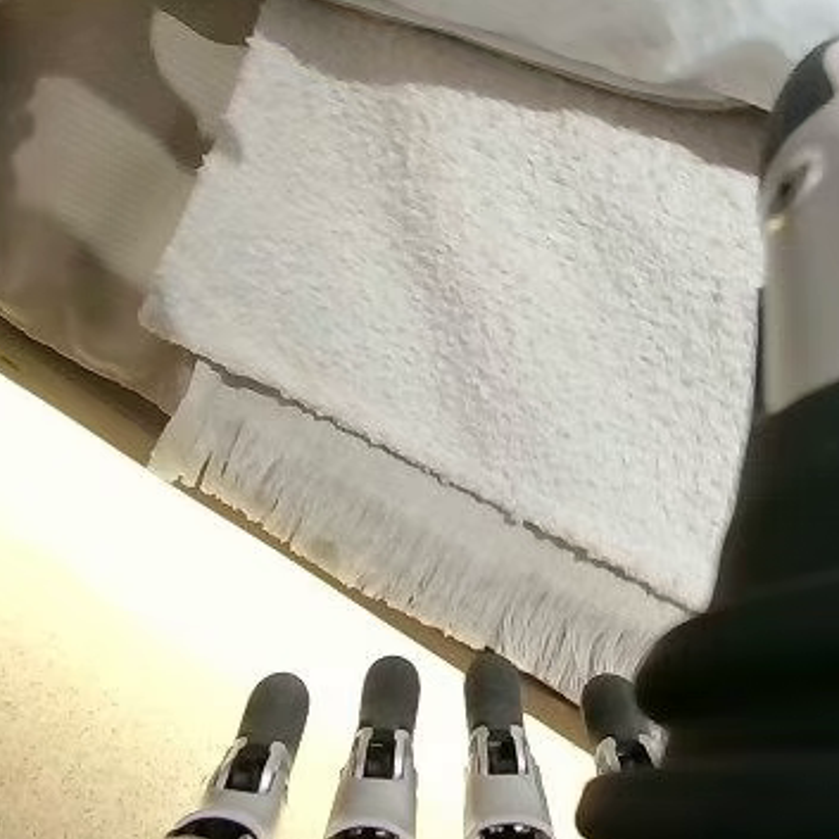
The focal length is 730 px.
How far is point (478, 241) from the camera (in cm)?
30.4
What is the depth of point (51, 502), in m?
0.534
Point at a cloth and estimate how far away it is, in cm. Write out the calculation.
Pixel: (481, 265)
Endpoints: (388, 599), (529, 69)
Size in pixels = √((529 − 388)² + (599 − 69)²) = 548 px
True size ≈ 23.1 cm
Depth = focal length × true size / size in pixels = 730 × 23.1 / 548 = 30.8 cm
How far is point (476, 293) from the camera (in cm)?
30.8
